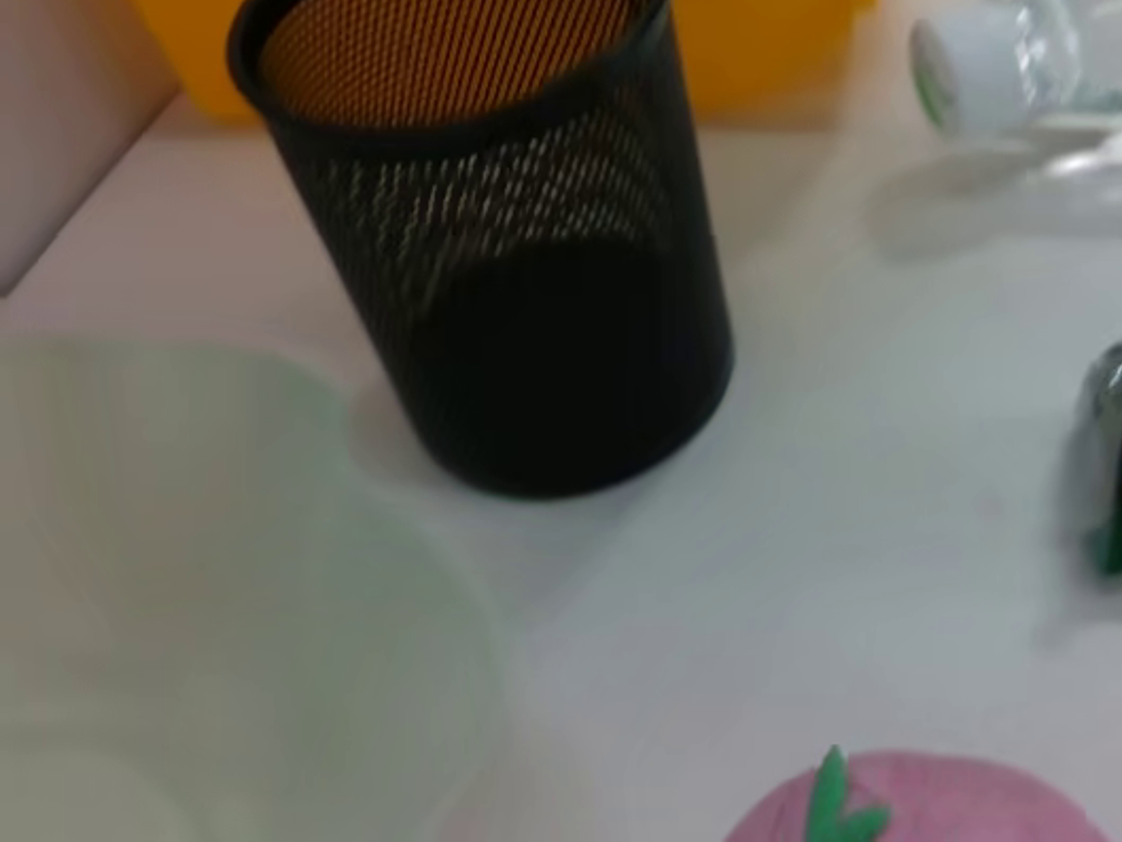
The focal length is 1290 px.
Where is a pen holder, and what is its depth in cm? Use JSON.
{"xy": [507, 187], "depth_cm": 22.5}
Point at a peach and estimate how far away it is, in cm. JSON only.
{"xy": [915, 813], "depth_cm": 22.2}
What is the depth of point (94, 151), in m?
0.396
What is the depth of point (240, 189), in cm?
38.3
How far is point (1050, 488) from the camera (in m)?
0.266
